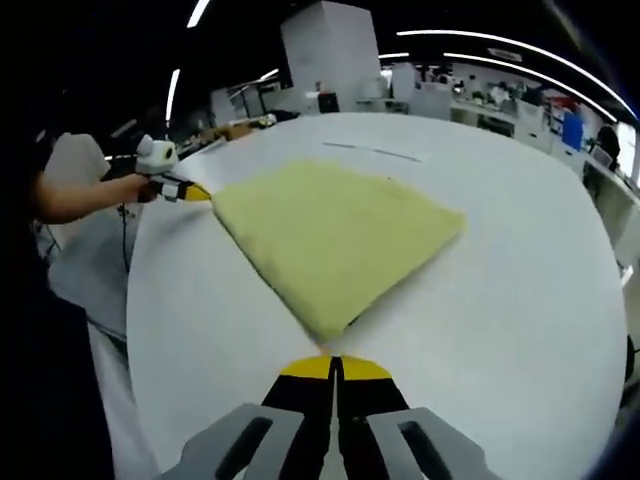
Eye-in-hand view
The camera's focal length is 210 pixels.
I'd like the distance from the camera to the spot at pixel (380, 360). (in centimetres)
12.9 cm
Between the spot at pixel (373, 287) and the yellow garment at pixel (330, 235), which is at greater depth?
the yellow garment at pixel (330, 235)
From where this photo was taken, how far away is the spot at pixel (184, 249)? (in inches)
10.7 in
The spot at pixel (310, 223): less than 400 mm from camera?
yes
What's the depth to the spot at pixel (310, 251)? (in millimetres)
212 mm
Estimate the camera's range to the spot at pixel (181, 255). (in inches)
10.3 in
